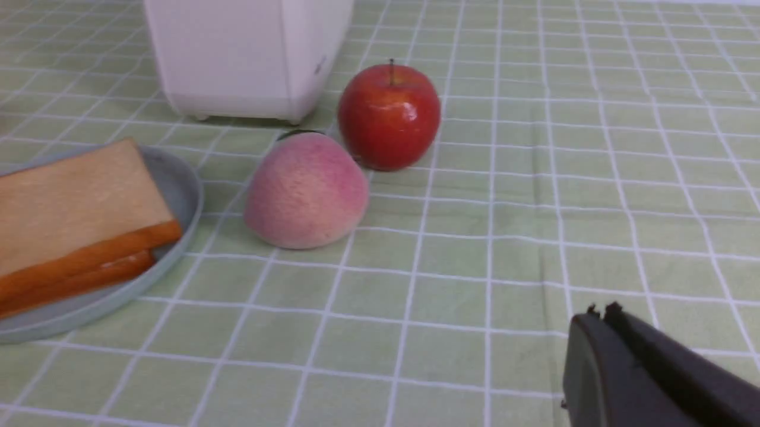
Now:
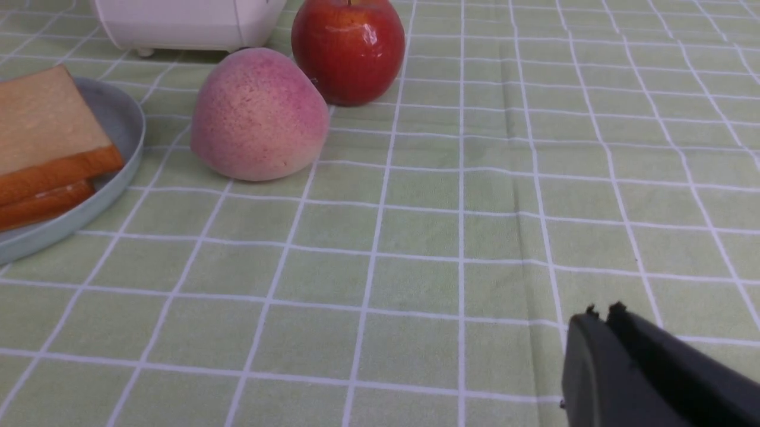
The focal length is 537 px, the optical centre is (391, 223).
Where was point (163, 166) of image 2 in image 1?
[216, 233]
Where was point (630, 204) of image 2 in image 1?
[653, 275]
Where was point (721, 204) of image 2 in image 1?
[743, 277]
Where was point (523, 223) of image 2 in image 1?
[548, 292]
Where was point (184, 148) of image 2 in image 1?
[235, 214]
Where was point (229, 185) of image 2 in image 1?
[275, 252]
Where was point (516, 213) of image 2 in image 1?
[542, 283]
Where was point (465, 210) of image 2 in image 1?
[493, 278]
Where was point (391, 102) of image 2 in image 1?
[426, 167]
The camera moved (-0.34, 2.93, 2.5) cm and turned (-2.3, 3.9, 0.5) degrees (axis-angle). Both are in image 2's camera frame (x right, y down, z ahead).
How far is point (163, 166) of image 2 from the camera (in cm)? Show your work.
Same point in image 1: (216, 233)
Lens distortion: small
Without the rotation = (216, 233) rotated by (2.3, -3.9, -0.5) degrees = (175, 213)
Shift in y = 213 - 166 = 47 px
Pixels from centre = 213 - 223 = -10 px
Depth = (focal length · move down - pixels from centre · move ahead) / shift = (537 · 2.93 - (-10) · 2.5) / 47 = (1573.41 - (-25)) / 47 = 1598.41 / 47 = 34.0 cm
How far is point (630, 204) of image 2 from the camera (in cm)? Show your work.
Same point in image 1: (653, 275)
Lens distortion: small
Without the rotation = (653, 275) rotated by (2.3, -3.9, -0.5) degrees = (609, 250)
Shift in y = 250 - 204 = 46 px
Pixels from centre = 250 - 223 = 27 px
Depth = (focal length · move down - pixels from centre · move ahead) / shift = (537 · 2.93 - 27 · 2.5) / 46 = (1573.41 - 67.5) / 46 = 1505.91 / 46 = 32.7 cm
